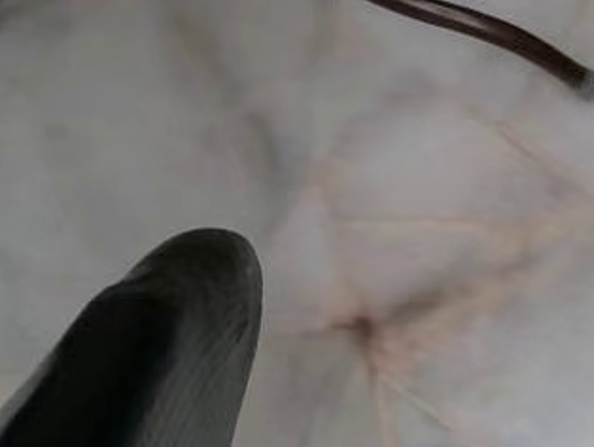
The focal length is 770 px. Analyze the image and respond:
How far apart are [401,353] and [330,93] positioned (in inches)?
10.21

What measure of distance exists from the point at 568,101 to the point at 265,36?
316mm

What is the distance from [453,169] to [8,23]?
531mm

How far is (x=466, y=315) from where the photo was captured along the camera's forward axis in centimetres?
64.8

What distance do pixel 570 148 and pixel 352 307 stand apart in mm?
241

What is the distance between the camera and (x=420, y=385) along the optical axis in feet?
2.11

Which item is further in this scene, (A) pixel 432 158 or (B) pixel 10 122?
(B) pixel 10 122

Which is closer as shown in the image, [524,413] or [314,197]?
[524,413]

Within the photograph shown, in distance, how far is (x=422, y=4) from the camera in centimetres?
59.4

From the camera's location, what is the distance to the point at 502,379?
629mm

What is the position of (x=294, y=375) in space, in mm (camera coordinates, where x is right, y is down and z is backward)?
(-1, 131, -673)

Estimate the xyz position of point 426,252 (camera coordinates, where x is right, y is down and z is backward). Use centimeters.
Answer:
(11.5, 2.6, -66.9)

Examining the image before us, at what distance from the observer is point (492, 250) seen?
2.148 feet

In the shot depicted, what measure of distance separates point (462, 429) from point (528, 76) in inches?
12.81

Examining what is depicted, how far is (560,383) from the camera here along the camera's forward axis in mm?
617

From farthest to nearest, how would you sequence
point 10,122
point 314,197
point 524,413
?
point 10,122 > point 314,197 > point 524,413

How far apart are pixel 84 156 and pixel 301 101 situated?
248mm

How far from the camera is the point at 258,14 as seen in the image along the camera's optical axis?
0.81 meters

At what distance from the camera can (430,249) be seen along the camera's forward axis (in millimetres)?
669

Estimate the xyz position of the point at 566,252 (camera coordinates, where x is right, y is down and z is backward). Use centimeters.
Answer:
(23.3, 2.6, -63.9)

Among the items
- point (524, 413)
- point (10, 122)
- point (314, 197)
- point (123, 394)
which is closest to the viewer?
point (123, 394)

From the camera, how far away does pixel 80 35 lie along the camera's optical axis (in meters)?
0.87
